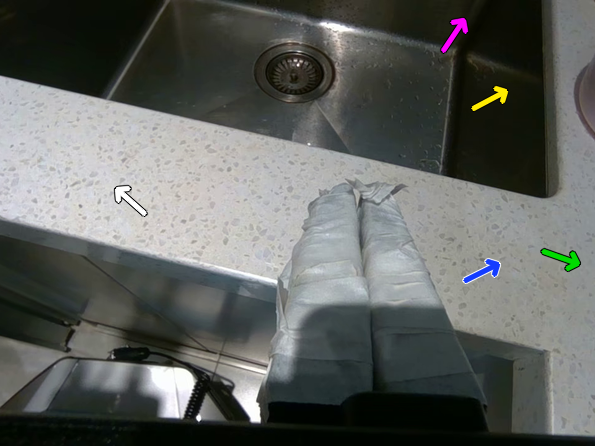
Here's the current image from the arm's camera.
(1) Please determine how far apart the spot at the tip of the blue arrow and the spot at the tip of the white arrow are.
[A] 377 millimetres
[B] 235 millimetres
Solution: B
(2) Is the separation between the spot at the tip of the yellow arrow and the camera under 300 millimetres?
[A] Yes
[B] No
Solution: B
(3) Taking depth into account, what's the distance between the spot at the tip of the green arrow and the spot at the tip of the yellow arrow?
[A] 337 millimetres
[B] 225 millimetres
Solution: B
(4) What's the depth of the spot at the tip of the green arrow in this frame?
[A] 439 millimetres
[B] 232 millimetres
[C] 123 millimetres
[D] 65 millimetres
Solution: B
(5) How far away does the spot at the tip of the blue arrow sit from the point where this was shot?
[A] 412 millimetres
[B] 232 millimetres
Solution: B
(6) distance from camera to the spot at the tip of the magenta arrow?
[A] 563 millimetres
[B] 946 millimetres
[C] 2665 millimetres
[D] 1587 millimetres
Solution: A
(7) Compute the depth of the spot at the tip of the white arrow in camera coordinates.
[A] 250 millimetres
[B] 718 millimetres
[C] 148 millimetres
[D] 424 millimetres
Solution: A
